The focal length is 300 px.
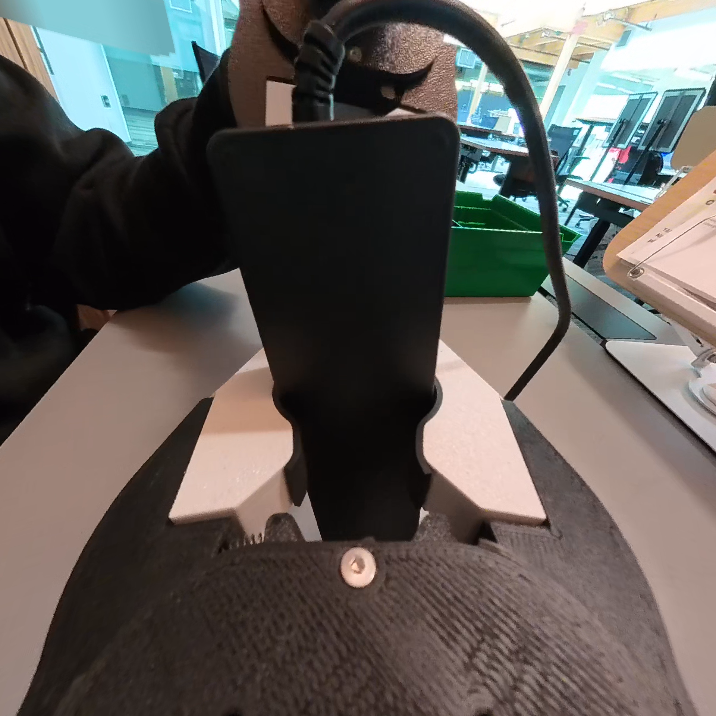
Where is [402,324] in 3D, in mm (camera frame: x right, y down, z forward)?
(11, -8, 75)

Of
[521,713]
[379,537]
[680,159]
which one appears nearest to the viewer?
[521,713]

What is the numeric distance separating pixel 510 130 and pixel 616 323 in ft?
19.806

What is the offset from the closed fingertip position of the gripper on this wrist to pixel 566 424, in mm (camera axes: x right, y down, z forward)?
(194, 76, 127)

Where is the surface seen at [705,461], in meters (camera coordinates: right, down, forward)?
(0.309, 0.092, 0.267)

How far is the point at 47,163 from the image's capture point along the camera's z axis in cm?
25.2

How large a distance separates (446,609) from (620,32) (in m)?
7.853

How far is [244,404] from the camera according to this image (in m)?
0.088

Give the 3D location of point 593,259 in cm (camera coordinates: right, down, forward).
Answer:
(184.4, -77.4, 235.6)

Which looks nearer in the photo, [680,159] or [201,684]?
[201,684]

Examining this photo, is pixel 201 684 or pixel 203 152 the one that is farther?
pixel 203 152

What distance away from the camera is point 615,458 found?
0.841 ft

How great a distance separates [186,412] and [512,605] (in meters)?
0.247

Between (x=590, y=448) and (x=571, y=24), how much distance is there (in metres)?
7.534

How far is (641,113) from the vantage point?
6.871 feet

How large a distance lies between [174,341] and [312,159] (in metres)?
0.294

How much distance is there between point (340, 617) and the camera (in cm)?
4.4

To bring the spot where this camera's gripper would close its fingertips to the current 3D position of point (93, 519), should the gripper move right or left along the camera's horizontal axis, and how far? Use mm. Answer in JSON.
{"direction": "left", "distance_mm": 152}

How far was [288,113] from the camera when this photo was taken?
11.8 centimetres

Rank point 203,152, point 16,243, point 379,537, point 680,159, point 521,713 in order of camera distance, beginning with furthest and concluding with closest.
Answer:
point 680,159
point 16,243
point 203,152
point 379,537
point 521,713

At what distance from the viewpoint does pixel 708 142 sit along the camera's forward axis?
4.284ft

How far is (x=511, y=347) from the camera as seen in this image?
365 millimetres

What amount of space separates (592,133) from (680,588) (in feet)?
20.410

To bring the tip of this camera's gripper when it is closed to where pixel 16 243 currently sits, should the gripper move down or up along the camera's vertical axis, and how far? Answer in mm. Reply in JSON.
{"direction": "up", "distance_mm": 86}

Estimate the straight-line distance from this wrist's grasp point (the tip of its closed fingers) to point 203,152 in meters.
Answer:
0.183

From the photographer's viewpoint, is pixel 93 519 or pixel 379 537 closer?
pixel 379 537

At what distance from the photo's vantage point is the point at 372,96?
0.423 feet
